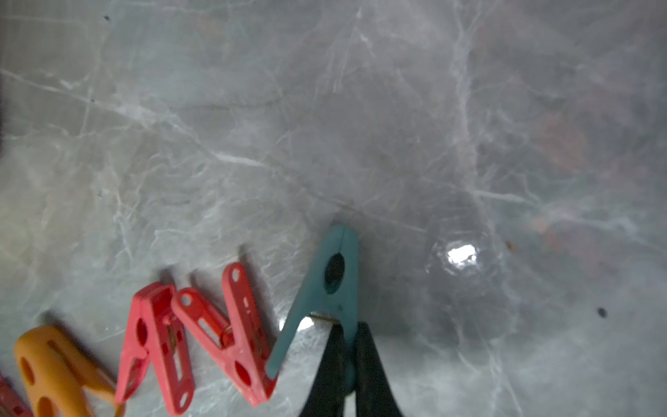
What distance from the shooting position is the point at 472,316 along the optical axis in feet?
0.31

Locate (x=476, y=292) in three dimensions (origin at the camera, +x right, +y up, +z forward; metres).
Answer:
(0.053, -0.033, 0.092)

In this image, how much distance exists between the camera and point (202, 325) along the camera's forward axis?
10.6cm

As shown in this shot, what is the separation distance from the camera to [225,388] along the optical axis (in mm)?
112

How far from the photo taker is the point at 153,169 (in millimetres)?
99

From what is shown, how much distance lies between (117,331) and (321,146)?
13.0cm

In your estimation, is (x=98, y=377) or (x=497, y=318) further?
(x=98, y=377)

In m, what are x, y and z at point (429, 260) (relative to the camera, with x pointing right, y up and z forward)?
(0.035, -0.021, 0.092)

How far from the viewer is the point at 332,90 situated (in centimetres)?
8.7

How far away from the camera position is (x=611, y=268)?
0.09 metres

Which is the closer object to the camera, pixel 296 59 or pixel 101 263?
pixel 296 59

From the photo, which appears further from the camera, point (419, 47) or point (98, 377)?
point (98, 377)

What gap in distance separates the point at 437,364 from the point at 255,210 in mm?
97

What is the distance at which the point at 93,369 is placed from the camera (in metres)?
0.12

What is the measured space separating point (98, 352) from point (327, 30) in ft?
0.58

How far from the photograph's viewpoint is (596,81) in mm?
78

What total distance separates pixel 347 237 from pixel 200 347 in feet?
0.29

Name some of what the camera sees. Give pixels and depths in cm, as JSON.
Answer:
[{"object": "teal clothespin", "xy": [334, 274], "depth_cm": 9.3}]
